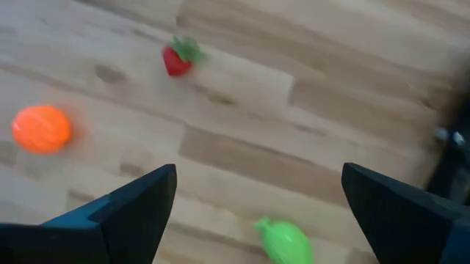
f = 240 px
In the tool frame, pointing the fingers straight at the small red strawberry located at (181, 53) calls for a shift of 7.1 centimetres to the left and 4.5 centimetres up.
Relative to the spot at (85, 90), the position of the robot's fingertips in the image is lower.
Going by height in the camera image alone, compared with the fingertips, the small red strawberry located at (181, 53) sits higher.
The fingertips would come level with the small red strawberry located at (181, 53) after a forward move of 17.4 centimetres.
